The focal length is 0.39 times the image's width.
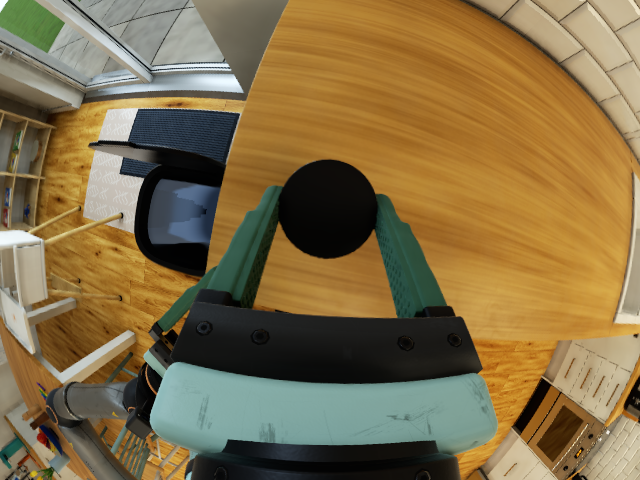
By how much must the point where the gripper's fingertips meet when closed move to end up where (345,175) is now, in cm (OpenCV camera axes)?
(1.0, -1.2, -2.1)

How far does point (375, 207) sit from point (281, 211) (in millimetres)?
57

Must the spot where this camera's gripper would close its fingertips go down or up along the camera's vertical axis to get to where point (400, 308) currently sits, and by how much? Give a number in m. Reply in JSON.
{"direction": "down", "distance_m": 0.055}

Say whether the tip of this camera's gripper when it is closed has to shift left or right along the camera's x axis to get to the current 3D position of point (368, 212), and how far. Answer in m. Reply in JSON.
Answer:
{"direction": "right", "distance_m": 0.024}

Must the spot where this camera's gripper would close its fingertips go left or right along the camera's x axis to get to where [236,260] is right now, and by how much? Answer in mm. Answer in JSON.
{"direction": "left", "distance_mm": 38}

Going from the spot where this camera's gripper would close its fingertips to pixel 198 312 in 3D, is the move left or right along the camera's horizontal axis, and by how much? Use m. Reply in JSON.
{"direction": "left", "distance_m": 0.039}

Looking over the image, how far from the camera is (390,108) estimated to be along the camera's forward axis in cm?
29.1

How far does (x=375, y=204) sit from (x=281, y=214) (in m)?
0.057

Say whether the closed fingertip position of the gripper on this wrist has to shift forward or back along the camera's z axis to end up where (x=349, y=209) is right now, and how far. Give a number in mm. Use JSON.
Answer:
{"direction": "back", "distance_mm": 19}

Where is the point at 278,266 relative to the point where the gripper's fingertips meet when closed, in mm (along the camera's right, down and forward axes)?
(-57, 60, 139)

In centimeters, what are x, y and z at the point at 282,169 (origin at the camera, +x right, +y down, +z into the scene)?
(-4.7, -8.8, 29.6)

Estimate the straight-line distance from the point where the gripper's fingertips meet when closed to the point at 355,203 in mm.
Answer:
25

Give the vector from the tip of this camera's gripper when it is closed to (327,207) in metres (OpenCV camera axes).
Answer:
(-0.001, 0.007, -0.019)

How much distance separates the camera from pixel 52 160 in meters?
1.119

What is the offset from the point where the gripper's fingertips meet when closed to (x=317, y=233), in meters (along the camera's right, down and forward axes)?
(-0.007, 0.023, -0.018)

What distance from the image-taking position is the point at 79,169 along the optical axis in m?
1.141

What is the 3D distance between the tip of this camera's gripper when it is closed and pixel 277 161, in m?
0.158

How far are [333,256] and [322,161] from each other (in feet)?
0.191

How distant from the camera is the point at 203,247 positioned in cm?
84.2

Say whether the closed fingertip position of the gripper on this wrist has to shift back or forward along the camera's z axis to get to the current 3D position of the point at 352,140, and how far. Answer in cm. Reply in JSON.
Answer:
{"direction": "forward", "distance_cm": 12.8}
